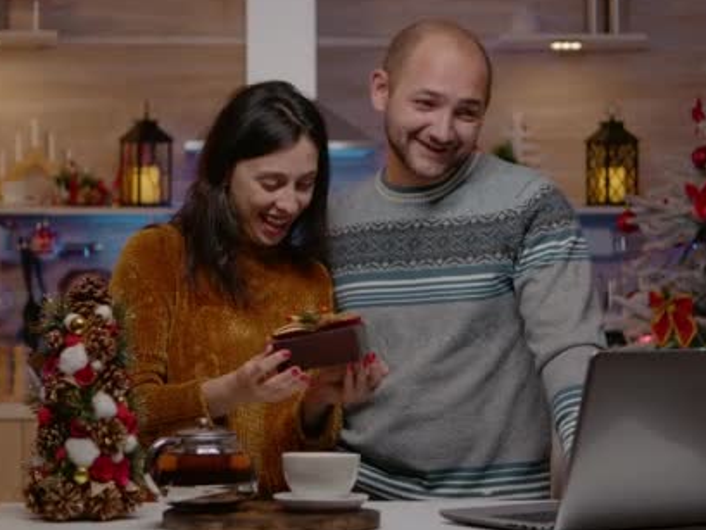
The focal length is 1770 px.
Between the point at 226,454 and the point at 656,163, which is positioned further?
the point at 656,163

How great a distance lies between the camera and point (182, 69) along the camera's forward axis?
6490 millimetres

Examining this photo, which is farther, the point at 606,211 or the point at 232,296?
the point at 606,211

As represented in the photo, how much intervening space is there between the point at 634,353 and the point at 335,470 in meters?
0.45

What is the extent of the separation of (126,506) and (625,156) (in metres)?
4.45

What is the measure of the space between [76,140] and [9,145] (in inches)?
9.7

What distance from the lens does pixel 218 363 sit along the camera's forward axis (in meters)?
2.73

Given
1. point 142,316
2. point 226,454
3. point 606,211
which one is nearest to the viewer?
point 226,454

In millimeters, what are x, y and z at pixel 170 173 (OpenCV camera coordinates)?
(-660, -330, 6363)

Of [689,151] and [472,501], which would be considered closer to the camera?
[472,501]

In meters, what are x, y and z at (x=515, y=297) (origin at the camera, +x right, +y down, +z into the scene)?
(0.25, 0.05, 2.74)

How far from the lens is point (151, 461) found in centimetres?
225

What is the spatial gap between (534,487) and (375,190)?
21.6 inches

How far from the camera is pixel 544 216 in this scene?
2.72 meters

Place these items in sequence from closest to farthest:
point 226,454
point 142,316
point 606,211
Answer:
point 226,454 < point 142,316 < point 606,211

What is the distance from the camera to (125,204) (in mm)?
6270

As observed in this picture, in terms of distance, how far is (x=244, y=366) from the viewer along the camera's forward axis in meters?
2.48

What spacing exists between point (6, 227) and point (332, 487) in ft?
14.5

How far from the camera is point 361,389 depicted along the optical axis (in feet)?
8.43

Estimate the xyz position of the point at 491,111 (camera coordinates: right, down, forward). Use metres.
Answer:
(0.51, -0.57, 6.55)

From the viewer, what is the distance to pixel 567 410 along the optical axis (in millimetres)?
2473

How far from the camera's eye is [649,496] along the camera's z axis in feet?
6.90

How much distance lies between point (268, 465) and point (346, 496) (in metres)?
0.49
